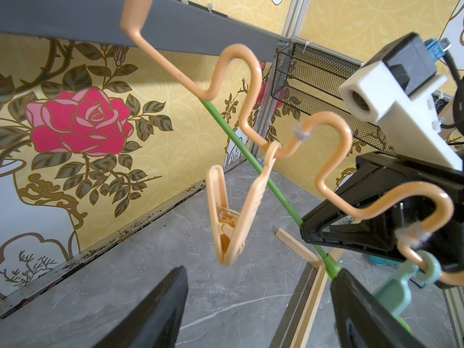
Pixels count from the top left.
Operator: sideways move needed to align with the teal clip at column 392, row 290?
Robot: Roughly 69 mm to the right.
